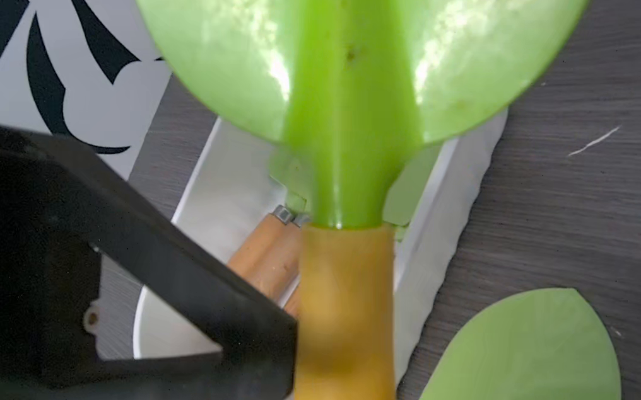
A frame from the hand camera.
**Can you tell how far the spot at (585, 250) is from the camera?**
18.1 centimetres

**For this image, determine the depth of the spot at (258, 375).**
8.5 centimetres

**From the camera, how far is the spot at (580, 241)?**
18.4 centimetres

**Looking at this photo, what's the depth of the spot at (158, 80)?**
55.9 centimetres

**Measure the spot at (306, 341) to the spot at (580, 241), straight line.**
16.3 centimetres

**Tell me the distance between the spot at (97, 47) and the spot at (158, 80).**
6.8 centimetres

